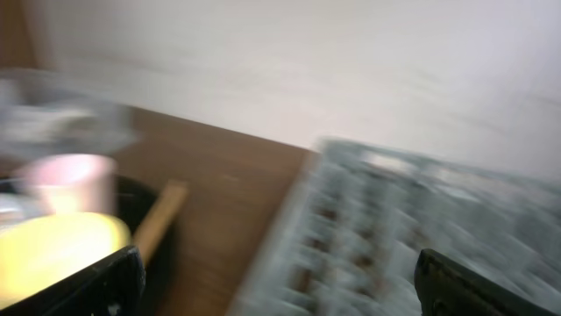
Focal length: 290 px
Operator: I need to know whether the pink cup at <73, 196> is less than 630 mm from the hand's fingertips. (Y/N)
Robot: Y
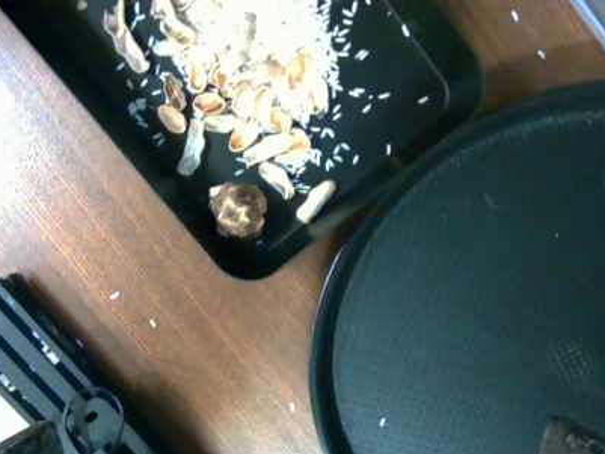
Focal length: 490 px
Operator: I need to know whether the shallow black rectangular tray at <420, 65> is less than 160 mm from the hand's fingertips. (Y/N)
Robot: N
